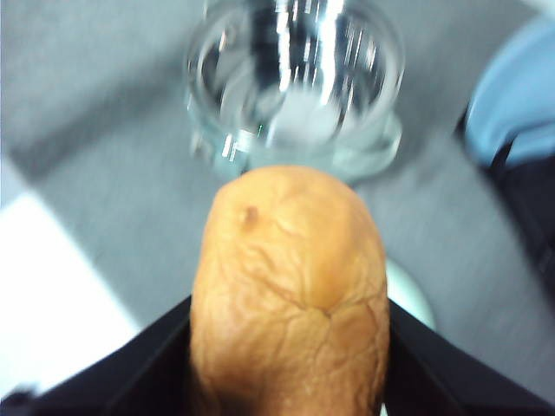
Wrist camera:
the point at (519, 54) range from camera: 41.3 cm
straight-line distance the point at (267, 224) to the point at (465, 104): 55.1 cm
line length the point at (115, 249) to the point at (122, 178): 9.8 cm
